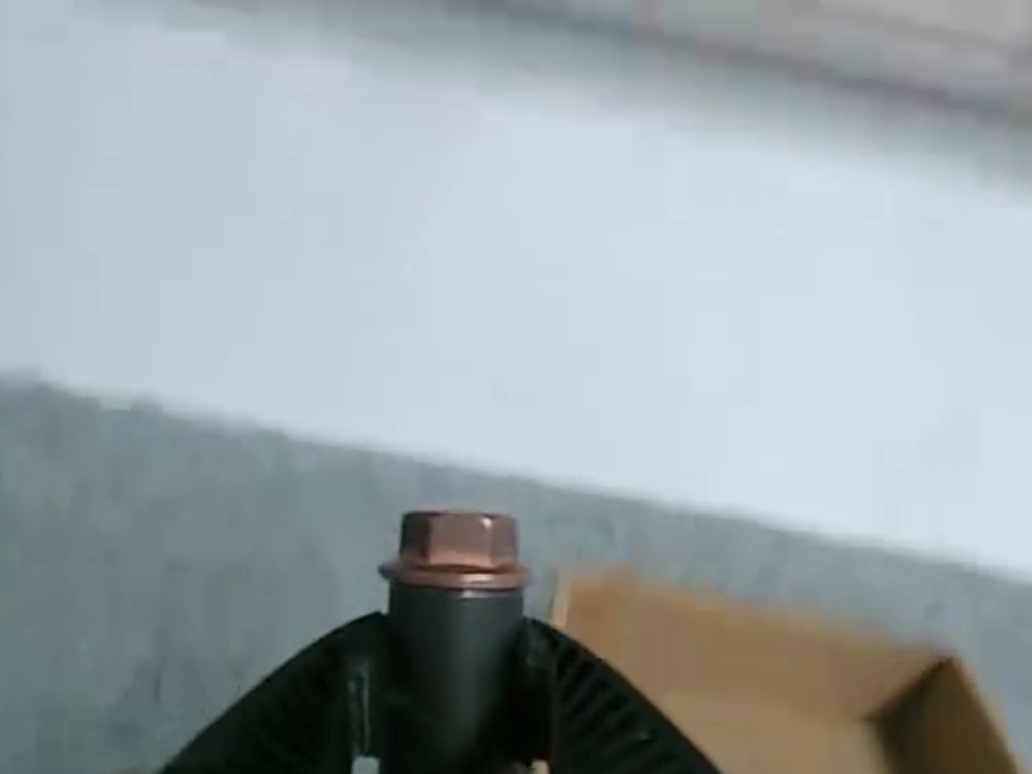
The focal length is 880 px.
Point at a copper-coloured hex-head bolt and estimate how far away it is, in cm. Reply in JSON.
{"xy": [447, 549], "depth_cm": 11.4}
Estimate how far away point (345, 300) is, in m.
0.442
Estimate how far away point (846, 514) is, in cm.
48.1
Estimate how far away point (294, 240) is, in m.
0.430
